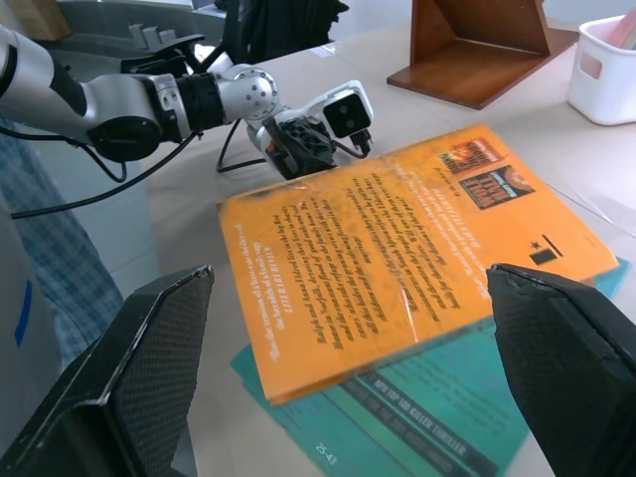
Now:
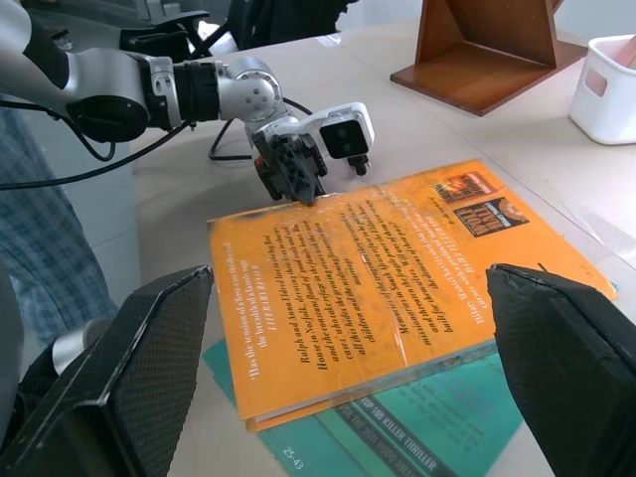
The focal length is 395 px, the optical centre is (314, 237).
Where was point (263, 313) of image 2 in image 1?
[279, 295]
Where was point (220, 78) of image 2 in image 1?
[219, 82]
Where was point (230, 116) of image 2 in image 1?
[233, 118]
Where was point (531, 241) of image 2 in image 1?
[536, 215]
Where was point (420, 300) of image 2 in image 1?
[428, 277]
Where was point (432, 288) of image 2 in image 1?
[440, 264]
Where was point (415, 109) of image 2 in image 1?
[414, 106]
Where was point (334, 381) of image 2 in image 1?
[350, 359]
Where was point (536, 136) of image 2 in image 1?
[535, 122]
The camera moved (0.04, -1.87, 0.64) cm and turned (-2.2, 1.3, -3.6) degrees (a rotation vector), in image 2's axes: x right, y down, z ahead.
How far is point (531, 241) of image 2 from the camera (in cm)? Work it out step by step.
In image 1: (536, 215)
Lens distortion: small
Without the rotation = (536, 215) rotated by (2.2, -1.3, 3.6) degrees = (526, 214)
Shift in y = 214 - 241 = -27 px
Pixels from centre = 214 - 237 = -23 px
Depth = (focal length * move down - pixels from centre * move ahead) / shift = (395 * (-1.87) - (-23) * 0.64) / (-27) = (-738.65 - (-14.72)) / (-27) = -723.93 / (-27) = 26.8 cm
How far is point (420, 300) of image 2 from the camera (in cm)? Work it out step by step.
In image 1: (428, 277)
Lens distortion: small
Without the rotation = (428, 277) rotated by (2.2, -1.3, 3.6) degrees = (416, 268)
Shift in y = 268 - 300 = -32 px
Pixels from centre = 268 - 237 = 31 px
Depth = (focal length * move down - pixels from centre * move ahead) / shift = (395 * (-1.87) - 31 * 0.64) / (-32) = (-738.65 - 19.84) / (-32) = -758.49 / (-32) = 23.7 cm
